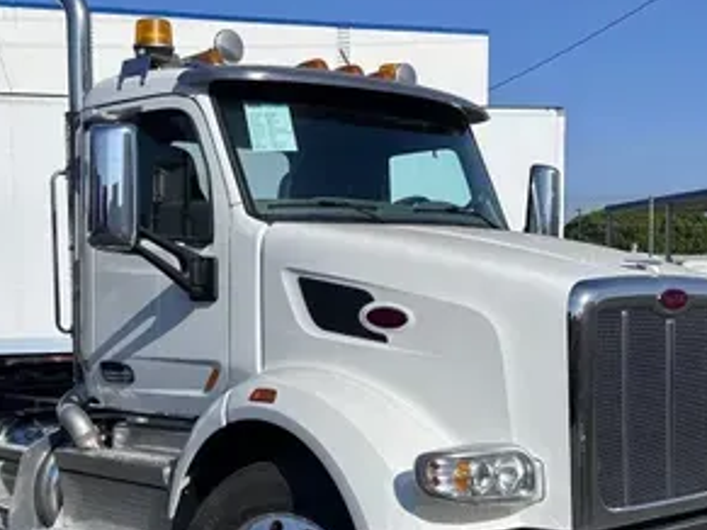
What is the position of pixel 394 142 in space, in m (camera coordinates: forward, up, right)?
(6.28, 0.56, 0.19)

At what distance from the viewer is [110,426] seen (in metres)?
6.62

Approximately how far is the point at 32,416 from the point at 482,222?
9.42 ft

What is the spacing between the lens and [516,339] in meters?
4.86

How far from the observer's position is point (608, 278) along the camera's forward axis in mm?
4926

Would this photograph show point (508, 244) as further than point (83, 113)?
No

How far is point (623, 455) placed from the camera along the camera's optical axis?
4.90 m

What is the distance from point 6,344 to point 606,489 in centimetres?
589

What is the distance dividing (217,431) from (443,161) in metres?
1.85

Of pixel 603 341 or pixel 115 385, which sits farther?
pixel 115 385

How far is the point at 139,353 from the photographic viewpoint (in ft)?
20.7

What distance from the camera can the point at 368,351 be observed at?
523cm

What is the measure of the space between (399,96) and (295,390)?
184cm

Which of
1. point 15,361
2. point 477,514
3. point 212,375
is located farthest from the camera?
point 15,361

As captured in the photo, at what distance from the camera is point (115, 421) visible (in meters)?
6.59

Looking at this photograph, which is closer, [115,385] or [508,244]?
[508,244]

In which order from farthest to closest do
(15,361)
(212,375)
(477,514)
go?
(15,361) > (212,375) > (477,514)

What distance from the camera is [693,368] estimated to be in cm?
524

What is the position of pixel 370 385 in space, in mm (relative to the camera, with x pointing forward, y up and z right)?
(5156, -456, 64)

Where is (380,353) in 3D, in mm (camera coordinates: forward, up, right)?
(5192, -339, 101)

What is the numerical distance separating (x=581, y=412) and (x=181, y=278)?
1972 mm

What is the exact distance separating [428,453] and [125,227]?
179 cm

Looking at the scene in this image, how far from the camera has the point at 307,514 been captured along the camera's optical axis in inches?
197
